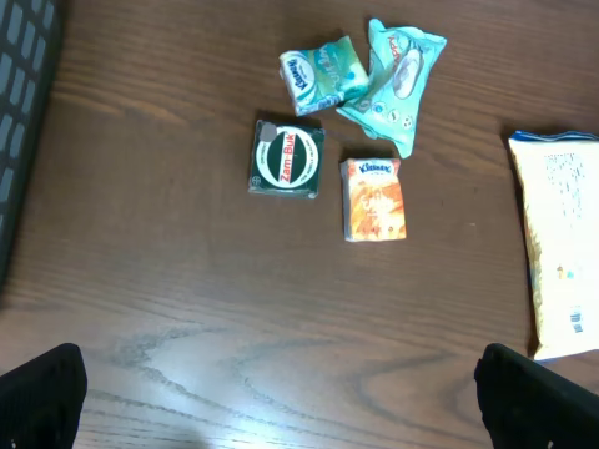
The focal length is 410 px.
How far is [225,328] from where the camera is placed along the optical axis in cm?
36.7

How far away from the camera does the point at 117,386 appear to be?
350 millimetres

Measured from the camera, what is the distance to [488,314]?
1.323 feet

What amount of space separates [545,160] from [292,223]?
252mm

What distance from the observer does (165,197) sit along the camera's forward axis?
14.45 inches

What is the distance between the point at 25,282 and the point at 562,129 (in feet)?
1.779

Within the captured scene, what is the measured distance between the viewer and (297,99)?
1.171ft

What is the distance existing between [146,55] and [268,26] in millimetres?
120

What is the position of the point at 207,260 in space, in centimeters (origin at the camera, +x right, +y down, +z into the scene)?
(-8.4, 3.3, 36.9)

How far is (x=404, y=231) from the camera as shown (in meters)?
0.371

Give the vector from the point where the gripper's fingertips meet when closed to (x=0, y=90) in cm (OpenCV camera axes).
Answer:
(-19.9, -12.6, 16.9)

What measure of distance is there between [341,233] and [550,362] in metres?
0.245

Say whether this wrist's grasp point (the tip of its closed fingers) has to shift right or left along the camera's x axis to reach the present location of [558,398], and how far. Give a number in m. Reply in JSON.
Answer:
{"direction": "right", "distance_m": 0.050}

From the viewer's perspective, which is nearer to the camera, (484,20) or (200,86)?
(200,86)

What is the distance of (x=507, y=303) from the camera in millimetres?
407

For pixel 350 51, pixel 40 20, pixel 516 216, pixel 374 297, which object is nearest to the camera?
pixel 40 20

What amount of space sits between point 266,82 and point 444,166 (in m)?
0.193

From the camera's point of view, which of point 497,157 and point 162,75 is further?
point 497,157

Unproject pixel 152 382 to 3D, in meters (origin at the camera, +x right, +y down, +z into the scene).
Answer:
(-0.131, 0.141, 0.355)

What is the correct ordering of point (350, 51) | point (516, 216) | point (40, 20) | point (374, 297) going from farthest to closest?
point (516, 216), point (374, 297), point (350, 51), point (40, 20)

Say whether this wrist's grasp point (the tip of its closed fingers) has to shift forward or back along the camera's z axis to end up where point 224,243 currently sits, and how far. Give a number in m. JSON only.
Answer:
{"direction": "forward", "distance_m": 0.277}

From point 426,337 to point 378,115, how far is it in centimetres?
21.3

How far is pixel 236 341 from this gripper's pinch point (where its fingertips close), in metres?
0.287

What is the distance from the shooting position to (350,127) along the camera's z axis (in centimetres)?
39.7

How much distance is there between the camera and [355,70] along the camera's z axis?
36.2cm

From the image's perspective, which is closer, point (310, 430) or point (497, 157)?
point (310, 430)

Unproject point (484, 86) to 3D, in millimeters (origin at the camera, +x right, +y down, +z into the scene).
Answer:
(188, -140, 421)
